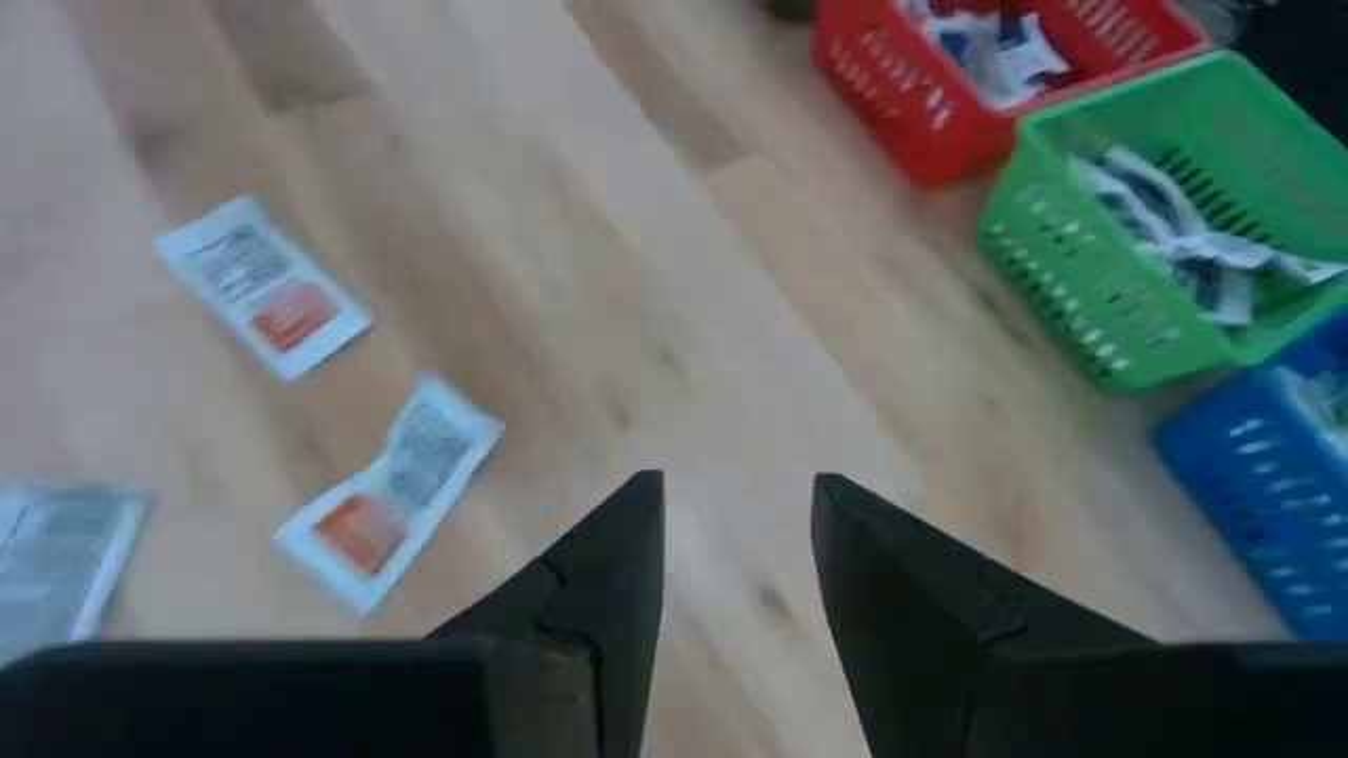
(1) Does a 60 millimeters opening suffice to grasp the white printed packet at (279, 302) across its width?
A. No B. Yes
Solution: B.
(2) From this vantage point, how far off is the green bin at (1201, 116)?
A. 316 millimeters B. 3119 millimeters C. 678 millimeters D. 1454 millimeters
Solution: A.
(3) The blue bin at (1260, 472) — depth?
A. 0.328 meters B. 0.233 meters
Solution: B.
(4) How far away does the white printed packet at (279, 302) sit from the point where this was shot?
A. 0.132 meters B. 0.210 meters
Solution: B.
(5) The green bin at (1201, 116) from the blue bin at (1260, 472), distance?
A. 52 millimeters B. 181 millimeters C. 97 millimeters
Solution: B.
